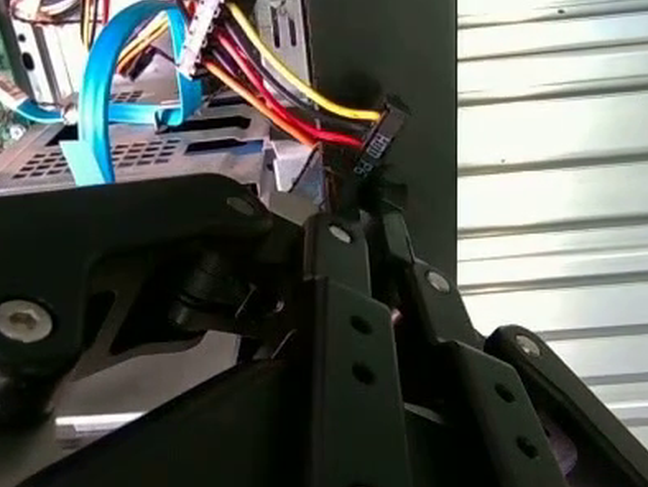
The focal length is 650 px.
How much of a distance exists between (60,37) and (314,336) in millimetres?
291

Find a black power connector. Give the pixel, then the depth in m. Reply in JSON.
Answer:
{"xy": [374, 139], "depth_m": 0.155}

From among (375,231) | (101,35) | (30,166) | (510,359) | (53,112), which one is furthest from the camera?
(53,112)

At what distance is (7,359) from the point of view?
0.06 meters

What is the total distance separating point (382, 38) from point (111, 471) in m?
0.13

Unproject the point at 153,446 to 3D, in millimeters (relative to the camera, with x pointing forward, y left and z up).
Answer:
(68, 18, -22)

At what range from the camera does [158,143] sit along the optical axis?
24.5 cm

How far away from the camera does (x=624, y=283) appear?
0.41 m

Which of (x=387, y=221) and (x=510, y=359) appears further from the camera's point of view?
(x=387, y=221)

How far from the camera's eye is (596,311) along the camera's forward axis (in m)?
0.42

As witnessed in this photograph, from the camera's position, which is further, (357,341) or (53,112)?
(53,112)

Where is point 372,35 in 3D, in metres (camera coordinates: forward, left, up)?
(0.164, -0.012, 0.052)

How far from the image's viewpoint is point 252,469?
0.236 ft

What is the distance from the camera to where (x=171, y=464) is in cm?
6.7

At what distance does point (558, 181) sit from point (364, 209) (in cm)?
25.4

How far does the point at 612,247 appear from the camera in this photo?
396mm

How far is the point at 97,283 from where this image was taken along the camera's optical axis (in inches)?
3.43

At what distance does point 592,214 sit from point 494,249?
59 millimetres
